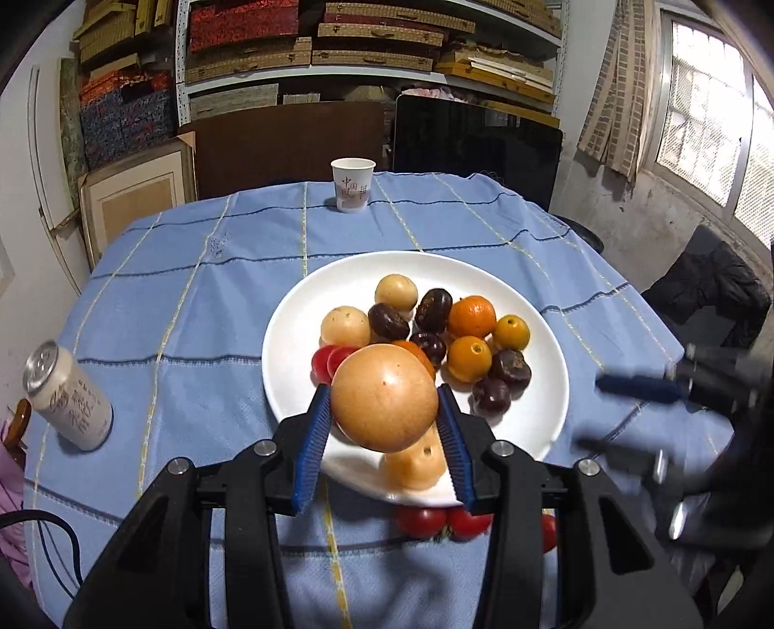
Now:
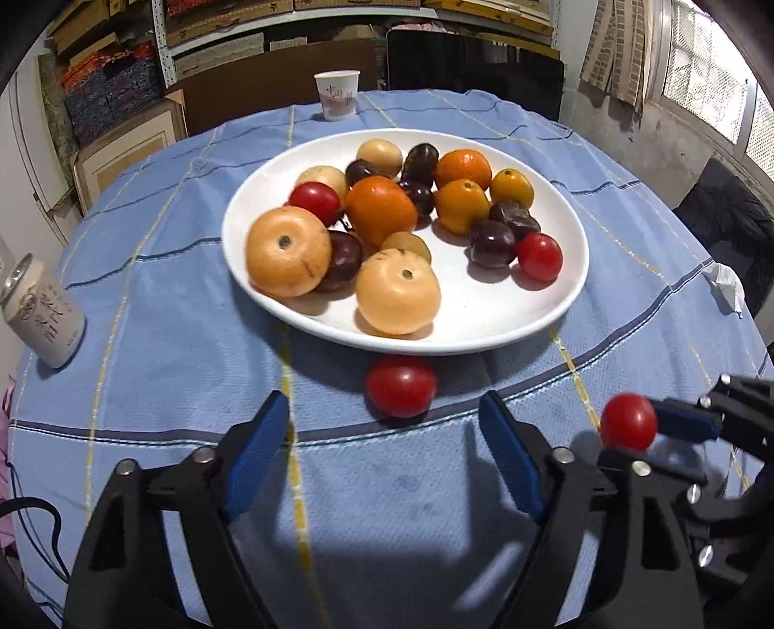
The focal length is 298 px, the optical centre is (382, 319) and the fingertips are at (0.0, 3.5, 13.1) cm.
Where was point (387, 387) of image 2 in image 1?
[410, 521]
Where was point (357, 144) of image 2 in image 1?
[375, 271]
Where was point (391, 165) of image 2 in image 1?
[407, 303]
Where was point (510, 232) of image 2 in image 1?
[507, 386]
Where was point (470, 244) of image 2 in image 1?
[474, 397]
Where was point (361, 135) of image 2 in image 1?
[378, 258]
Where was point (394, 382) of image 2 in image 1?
[415, 518]
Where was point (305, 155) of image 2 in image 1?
[327, 277]
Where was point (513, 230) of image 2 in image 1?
[510, 384]
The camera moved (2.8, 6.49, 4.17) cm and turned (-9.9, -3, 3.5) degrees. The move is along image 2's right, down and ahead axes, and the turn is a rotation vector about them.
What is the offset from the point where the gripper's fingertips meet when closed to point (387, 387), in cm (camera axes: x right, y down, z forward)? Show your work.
Match in image 1: (410, 521)
Lens distortion: too large to triangulate
Depth by eye ≈ 12.4 cm
Right of the camera = (x - centre x) × depth / focal length = (387 - 382) × 12.4 / 298 = 0.2 cm
Down from the camera = (y - centre y) × depth / focal length = (387 - 319) × 12.4 / 298 = 2.8 cm
Offset = (right, down, depth) - fingertips = (0.2, 2.8, 12.4) - (0.0, 3.5, 13.1) = (0.2, -0.7, -0.7) cm
Between the fingers? yes
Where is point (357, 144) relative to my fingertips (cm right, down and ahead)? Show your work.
Match in image 1: (375, 271)
Lens distortion: too large to triangulate
Depth by eye ≈ 25.7 cm
Right of the camera ≈ -2.5 cm
Down from the camera ≈ -17.2 cm
Offset = (right, down, depth) - fingertips = (-2.5, -17.2, 25.7) - (0.0, 3.5, 13.1) = (-2.5, -20.7, 12.6) cm
Between the fingers? no
